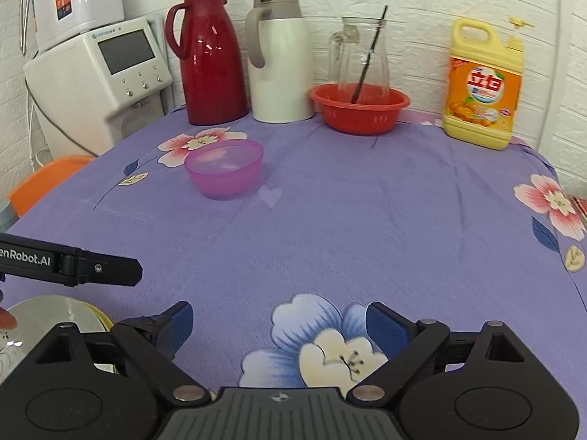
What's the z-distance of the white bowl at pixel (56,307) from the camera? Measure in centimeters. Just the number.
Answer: 20.2
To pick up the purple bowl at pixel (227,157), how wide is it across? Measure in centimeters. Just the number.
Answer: 9.4
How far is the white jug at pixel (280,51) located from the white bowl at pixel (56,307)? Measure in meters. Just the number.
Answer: 0.504
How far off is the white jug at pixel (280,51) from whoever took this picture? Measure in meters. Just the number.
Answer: 0.475
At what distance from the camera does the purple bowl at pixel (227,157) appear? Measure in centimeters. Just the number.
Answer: 41.0
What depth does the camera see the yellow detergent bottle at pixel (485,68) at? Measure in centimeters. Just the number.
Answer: 38.1
